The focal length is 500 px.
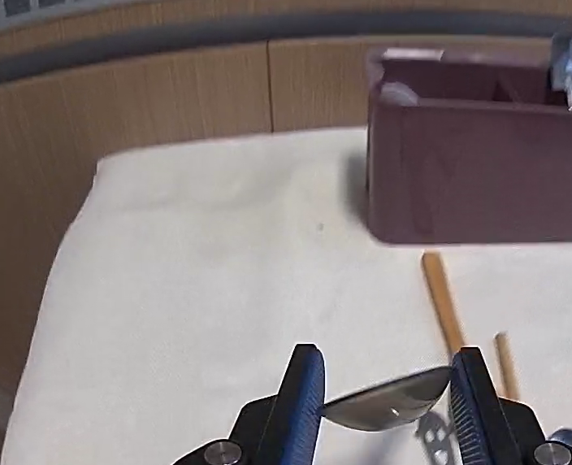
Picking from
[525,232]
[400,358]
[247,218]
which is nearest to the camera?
[400,358]

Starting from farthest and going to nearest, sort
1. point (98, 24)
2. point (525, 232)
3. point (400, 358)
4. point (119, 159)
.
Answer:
point (119, 159) → point (98, 24) → point (525, 232) → point (400, 358)

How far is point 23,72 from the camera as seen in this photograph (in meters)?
0.423

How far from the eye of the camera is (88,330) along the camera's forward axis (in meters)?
0.289

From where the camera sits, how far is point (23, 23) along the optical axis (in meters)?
0.388

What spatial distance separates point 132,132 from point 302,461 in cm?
42.8

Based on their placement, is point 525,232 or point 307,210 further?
point 307,210

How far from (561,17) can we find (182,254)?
1.354 ft

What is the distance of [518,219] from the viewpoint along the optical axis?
0.997 feet

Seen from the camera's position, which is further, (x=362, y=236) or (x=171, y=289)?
(x=362, y=236)

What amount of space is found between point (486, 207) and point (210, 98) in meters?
0.272

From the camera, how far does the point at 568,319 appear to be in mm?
259

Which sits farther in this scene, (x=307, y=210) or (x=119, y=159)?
(x=119, y=159)

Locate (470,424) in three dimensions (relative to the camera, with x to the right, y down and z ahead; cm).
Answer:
(3.5, 3.8, 8.8)

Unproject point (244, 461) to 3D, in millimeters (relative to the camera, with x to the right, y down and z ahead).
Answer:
(-8, 38, 77)

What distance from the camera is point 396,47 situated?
427 mm

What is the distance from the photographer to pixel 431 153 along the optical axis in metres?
0.278

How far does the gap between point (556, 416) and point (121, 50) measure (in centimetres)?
44.0

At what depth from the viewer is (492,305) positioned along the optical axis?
0.275 metres

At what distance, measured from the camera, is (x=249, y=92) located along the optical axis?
0.447 metres

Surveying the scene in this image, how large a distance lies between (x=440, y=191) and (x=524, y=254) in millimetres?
78

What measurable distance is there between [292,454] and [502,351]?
202mm

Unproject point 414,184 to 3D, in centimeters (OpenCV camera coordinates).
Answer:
(7.7, -2.9, 29.4)
